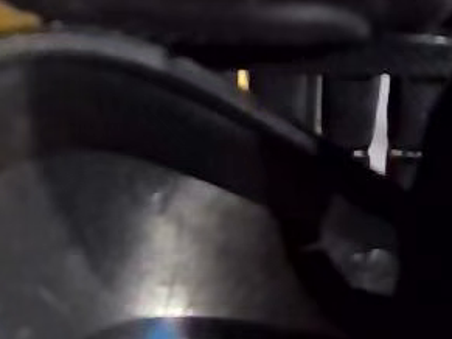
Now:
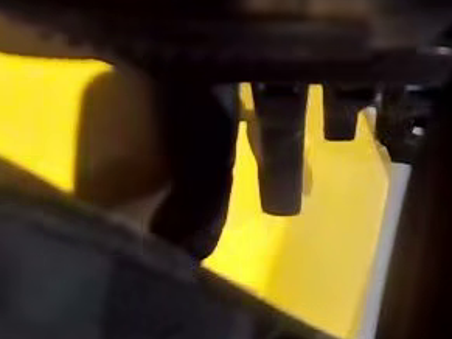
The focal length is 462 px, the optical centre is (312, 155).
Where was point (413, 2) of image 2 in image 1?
on the gripper
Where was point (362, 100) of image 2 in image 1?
on the gripper
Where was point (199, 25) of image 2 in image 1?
on the gripper
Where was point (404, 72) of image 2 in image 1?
on the gripper
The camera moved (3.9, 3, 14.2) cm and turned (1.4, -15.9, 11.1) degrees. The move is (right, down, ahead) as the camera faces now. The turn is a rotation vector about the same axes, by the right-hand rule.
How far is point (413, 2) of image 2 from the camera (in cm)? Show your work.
Same point in image 1: it moves with the camera, so can't triangulate
Depth by eye ≈ 4.9 cm
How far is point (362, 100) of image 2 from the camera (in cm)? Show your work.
Same point in image 1: it moves with the camera, so can't triangulate
Depth by eye ≈ 10.6 cm
